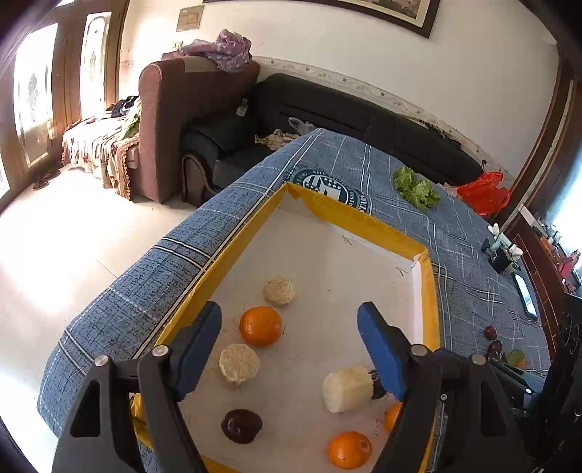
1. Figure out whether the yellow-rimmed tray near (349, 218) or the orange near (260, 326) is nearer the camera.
In the depth comparison of the orange near (260, 326) and the yellow-rimmed tray near (349, 218), the closer one is the orange.
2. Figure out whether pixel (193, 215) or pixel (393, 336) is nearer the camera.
In the depth comparison of pixel (393, 336) and pixel (193, 215), the closer one is pixel (393, 336).
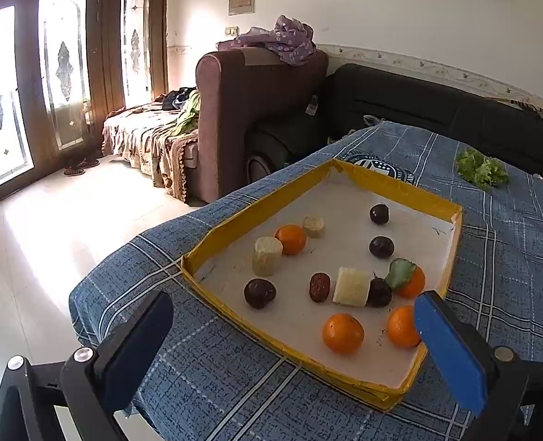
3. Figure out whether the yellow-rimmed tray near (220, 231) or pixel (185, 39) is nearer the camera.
In the depth comparison of pixel (185, 39) and the yellow-rimmed tray near (220, 231), the closer one is the yellow-rimmed tray near (220, 231).
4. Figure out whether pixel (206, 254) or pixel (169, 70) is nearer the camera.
In the depth comparison of pixel (169, 70) and pixel (206, 254), the closer one is pixel (206, 254).
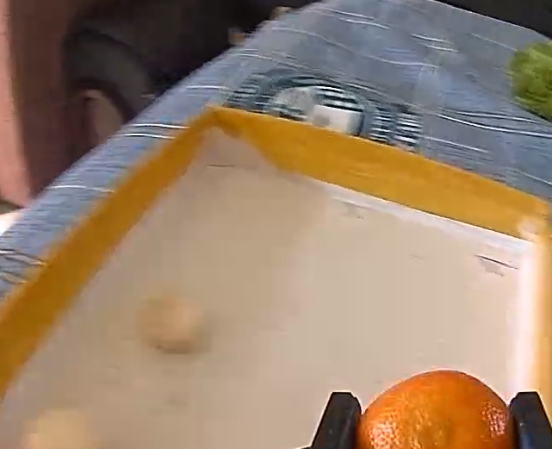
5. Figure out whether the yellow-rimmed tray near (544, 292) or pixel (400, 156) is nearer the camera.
In the depth comparison of pixel (400, 156) and the yellow-rimmed tray near (544, 292), the closer one is the yellow-rimmed tray near (544, 292).
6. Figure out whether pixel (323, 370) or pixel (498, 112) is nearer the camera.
In the depth comparison of pixel (498, 112) and pixel (323, 370), the closer one is pixel (323, 370).
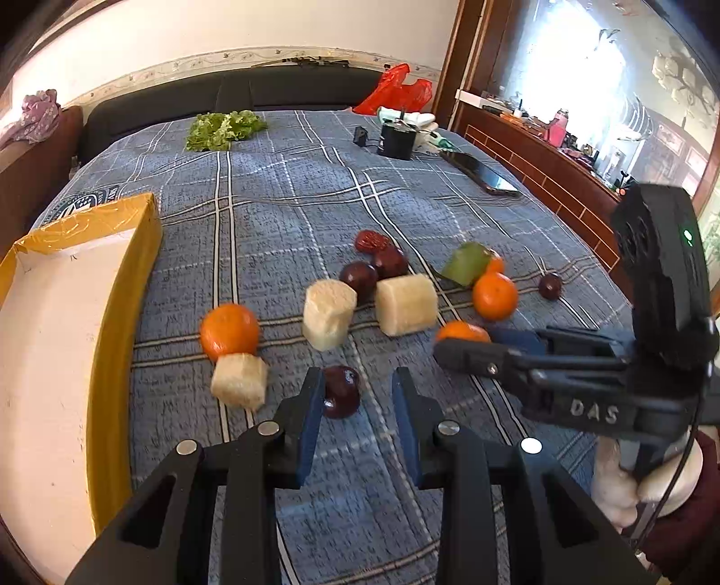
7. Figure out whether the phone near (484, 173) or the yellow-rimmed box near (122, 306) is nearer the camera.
In the depth comparison of the yellow-rimmed box near (122, 306) and the phone near (484, 173), the closer one is the yellow-rimmed box.
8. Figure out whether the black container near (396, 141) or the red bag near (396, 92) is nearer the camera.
In the depth comparison of the red bag near (396, 92) and the black container near (396, 141), the closer one is the black container.
